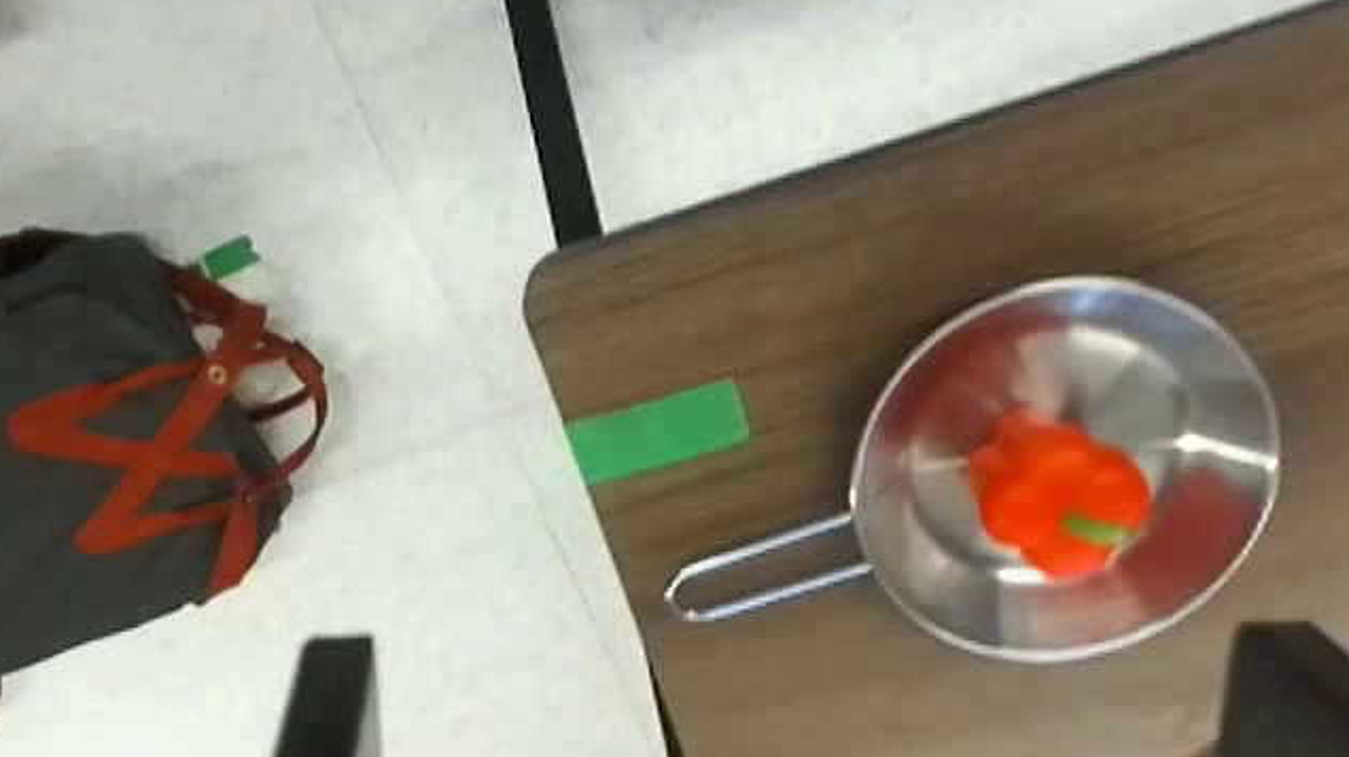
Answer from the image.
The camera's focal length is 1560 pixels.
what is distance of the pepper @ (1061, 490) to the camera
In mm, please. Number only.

508

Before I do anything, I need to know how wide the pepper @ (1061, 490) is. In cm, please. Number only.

5.6

